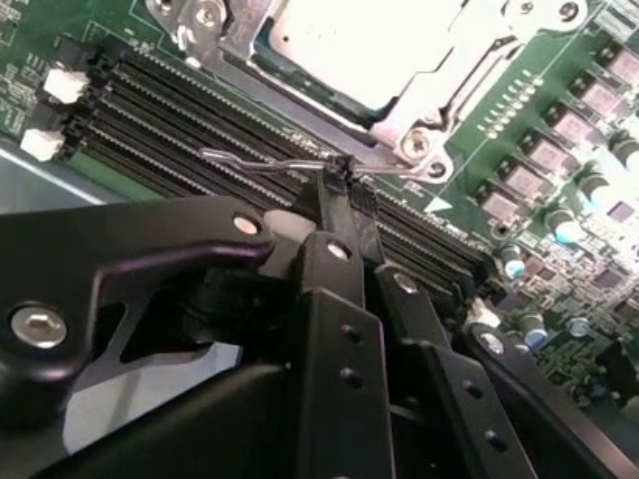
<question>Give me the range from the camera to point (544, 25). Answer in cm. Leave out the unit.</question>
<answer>16.7</answer>
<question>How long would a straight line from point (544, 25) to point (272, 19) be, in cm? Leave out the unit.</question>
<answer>7.3</answer>
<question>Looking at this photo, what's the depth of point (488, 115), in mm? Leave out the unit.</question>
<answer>184</answer>
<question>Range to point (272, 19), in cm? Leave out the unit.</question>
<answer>16.3</answer>
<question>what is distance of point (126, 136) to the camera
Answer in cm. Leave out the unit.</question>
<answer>18.3</answer>
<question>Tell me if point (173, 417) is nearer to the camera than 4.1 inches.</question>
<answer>yep</answer>
